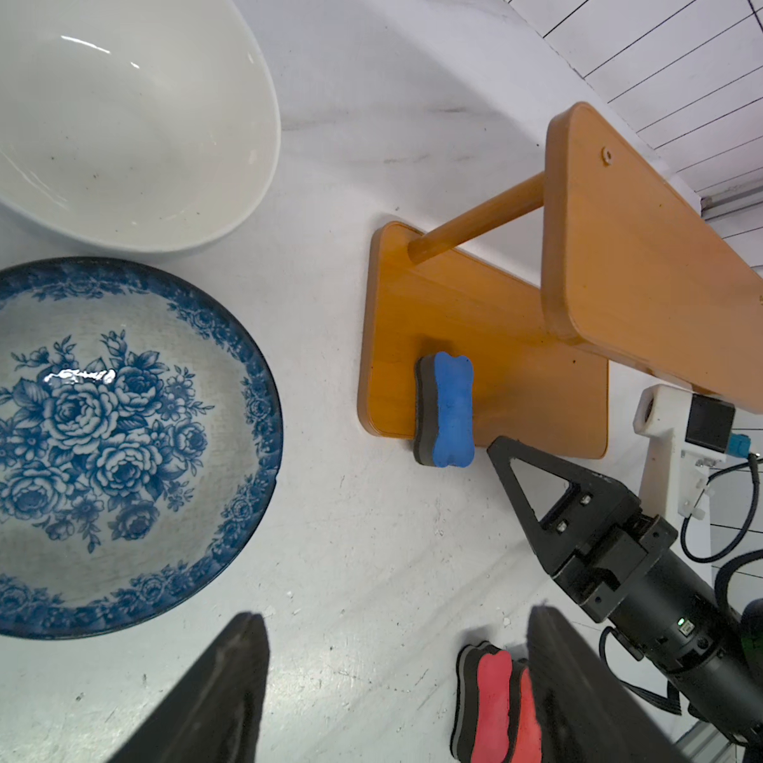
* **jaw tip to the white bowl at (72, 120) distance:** 231 millimetres
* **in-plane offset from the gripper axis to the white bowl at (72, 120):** 137 millimetres left and 100 millimetres up
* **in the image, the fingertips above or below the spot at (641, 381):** below
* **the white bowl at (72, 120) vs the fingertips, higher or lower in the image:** higher
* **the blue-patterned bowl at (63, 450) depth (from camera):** 175 millimetres
